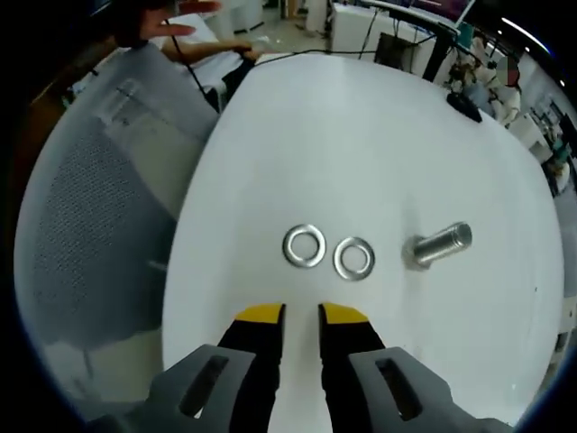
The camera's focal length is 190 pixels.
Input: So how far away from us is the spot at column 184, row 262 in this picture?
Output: around 14.8 cm
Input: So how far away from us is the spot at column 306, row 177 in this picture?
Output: around 17.4 cm
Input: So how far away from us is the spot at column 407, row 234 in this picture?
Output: around 15.2 cm
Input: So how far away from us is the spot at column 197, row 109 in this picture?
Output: around 19.5 cm
